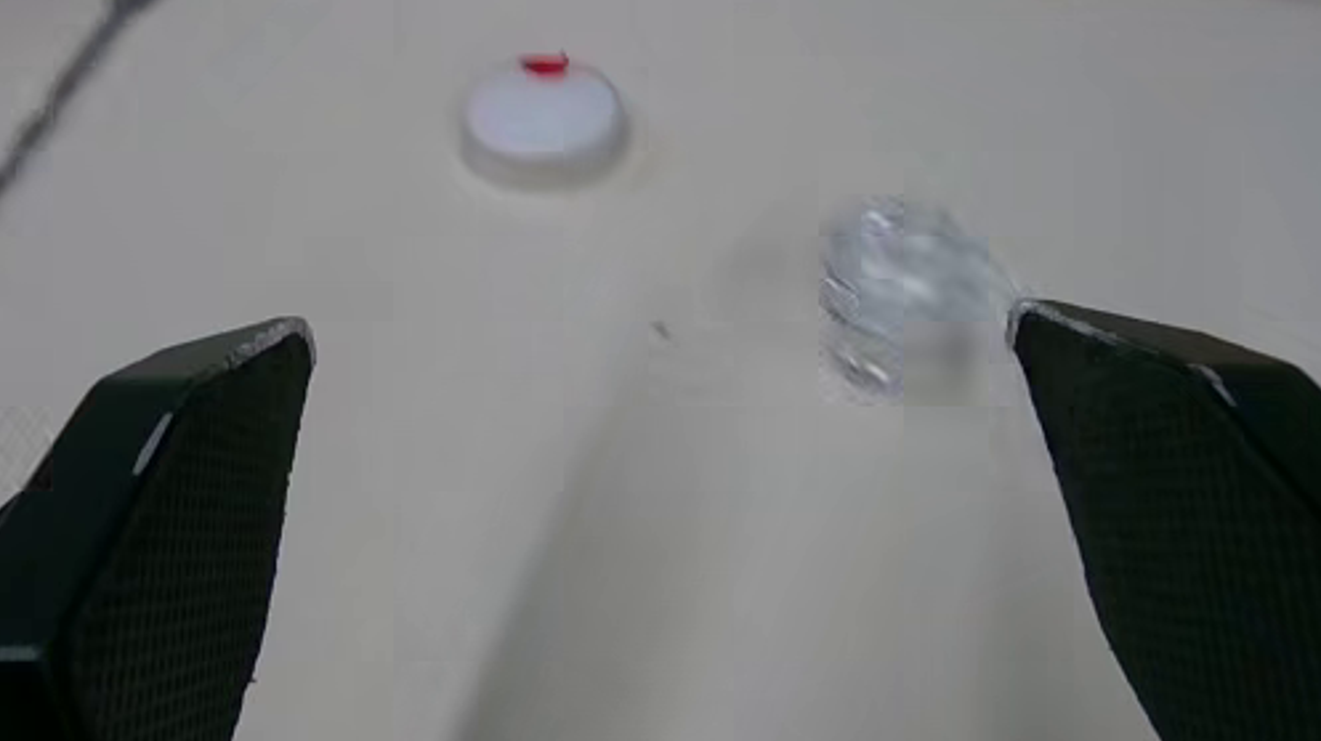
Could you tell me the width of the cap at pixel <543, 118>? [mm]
Maybe 40 millimetres.

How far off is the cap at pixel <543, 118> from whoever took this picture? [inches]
I'd say 9.7 inches.

